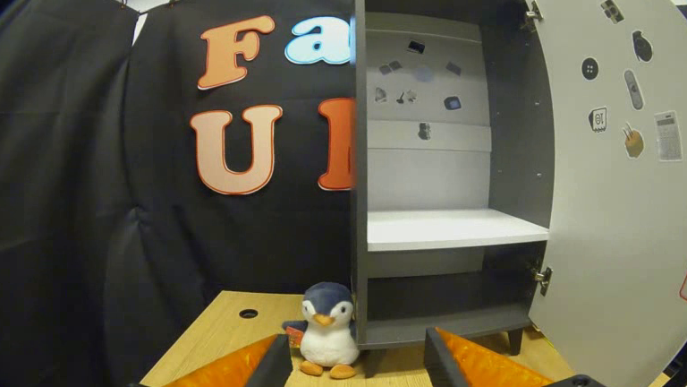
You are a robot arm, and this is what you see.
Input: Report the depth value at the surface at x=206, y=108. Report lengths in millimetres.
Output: around 877 millimetres
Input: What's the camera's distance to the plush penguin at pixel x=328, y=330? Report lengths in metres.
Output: around 0.497 metres
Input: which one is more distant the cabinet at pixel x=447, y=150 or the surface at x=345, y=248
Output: the surface at x=345, y=248
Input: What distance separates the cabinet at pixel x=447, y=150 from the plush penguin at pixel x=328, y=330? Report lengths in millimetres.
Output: around 563 millimetres
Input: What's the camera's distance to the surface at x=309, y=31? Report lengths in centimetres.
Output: around 86.3 centimetres
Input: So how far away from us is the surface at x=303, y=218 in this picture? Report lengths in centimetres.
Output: around 89.7 centimetres
